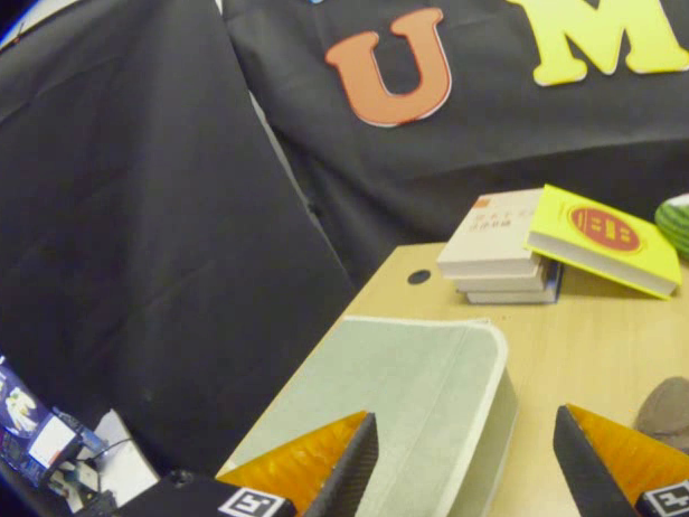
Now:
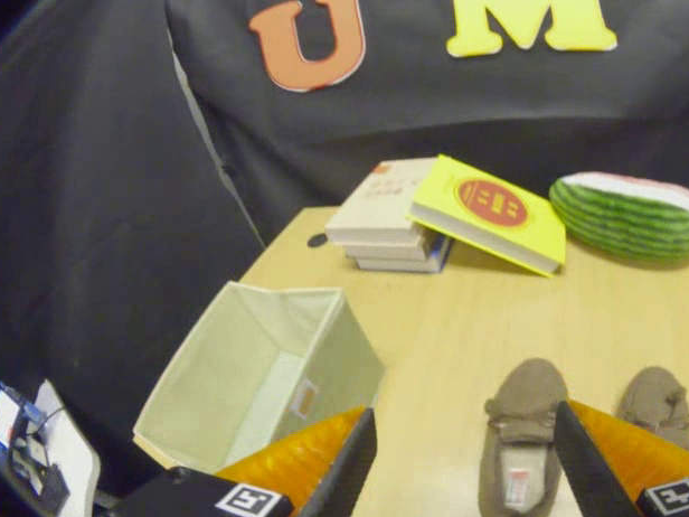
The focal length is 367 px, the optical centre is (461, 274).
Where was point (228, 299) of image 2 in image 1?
[341, 332]
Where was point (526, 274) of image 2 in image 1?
[643, 298]
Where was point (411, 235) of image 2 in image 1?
[529, 265]
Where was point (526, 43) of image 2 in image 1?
[609, 68]
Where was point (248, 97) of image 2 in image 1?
[334, 134]
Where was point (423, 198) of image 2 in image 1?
[540, 227]
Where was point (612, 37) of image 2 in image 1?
[687, 57]
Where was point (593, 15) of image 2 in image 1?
[666, 35]
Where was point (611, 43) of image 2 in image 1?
[687, 62]
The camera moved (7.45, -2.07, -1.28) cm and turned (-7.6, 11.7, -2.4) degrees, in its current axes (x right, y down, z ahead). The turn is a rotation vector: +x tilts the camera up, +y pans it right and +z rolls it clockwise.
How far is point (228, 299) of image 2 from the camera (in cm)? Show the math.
Match in image 1: (341, 332)
Lens distortion: too large to triangulate
Depth by eye ~ 42.9 cm
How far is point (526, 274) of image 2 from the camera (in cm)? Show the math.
Match in image 1: (643, 298)
Lens distortion: too large to triangulate
Depth by eye ~ 62.4 cm
